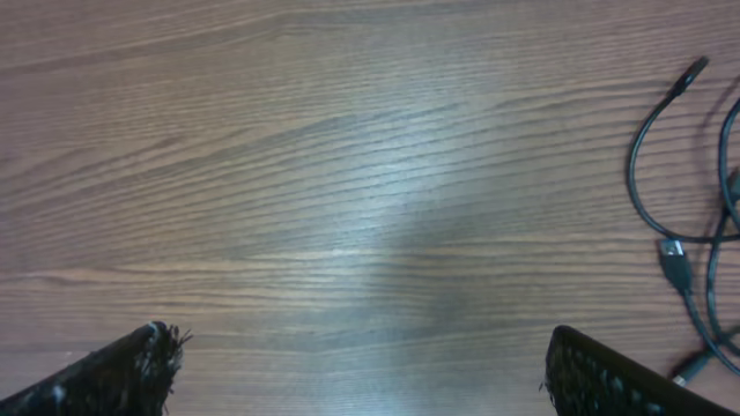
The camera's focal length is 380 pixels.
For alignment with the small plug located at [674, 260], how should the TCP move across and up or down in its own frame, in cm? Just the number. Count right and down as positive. (24.3, 9.1)
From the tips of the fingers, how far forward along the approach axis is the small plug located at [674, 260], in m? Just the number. 0.181
